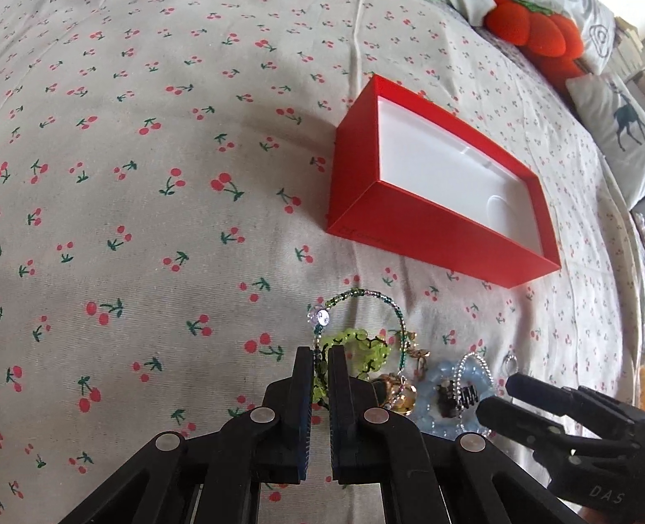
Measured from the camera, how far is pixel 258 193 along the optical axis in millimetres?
162

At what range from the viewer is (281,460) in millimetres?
65

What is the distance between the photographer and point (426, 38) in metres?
0.30

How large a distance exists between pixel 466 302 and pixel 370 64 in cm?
23.0

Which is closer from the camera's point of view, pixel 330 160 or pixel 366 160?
pixel 366 160

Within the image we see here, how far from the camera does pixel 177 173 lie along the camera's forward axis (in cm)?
14.7

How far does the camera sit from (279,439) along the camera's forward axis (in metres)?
0.07

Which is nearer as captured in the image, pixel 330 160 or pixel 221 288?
pixel 221 288

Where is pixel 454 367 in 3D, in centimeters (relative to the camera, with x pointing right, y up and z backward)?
(8.9, -7.0, -18.2)

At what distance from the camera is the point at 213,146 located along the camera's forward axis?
0.16m

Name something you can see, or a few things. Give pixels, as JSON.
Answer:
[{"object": "yellow-green beaded bracelet", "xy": [365, 348]}]

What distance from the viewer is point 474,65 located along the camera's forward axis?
330mm

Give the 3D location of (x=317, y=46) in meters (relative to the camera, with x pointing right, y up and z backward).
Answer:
(-0.005, 0.200, -0.230)

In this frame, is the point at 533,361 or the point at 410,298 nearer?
the point at 410,298

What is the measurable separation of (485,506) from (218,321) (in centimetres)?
12.9

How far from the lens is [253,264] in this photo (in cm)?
15.0

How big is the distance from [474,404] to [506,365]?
0.168 ft

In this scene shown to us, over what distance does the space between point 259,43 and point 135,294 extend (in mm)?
219
